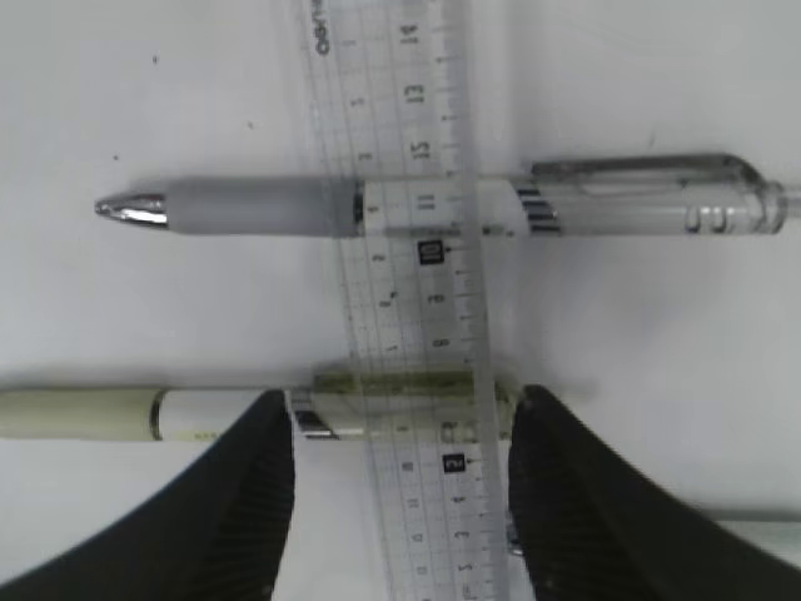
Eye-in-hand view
If I stand where the camera is, which way do I move my hand to go from the grey pen at x=685, y=193 to the ruler at x=384, y=65, left or right?
Answer: left
If the gripper slid straight sideways into the grey pen at x=685, y=193, which side of the grey pen at x=685, y=193, as the camera sees it, would take the hit, right or left?
Answer: left
